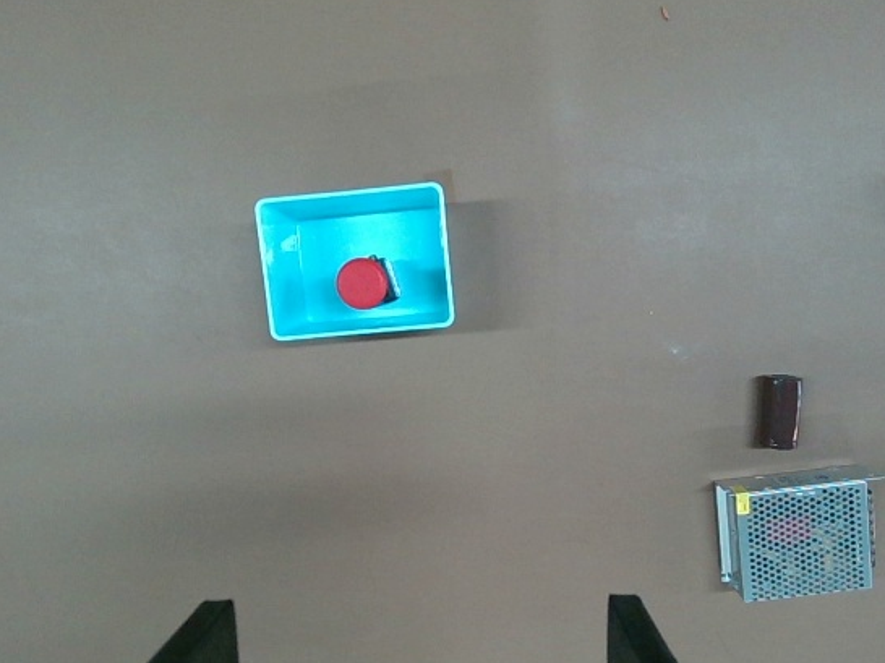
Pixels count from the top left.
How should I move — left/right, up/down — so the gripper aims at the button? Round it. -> left by 7 centimeters / up by 11 centimeters
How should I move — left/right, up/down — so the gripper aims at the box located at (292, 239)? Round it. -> left by 14 centimeters / up by 14 centimeters
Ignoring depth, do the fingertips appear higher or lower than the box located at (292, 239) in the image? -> lower
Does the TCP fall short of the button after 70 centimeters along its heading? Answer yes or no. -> no
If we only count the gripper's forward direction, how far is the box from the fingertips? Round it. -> about 38 centimeters
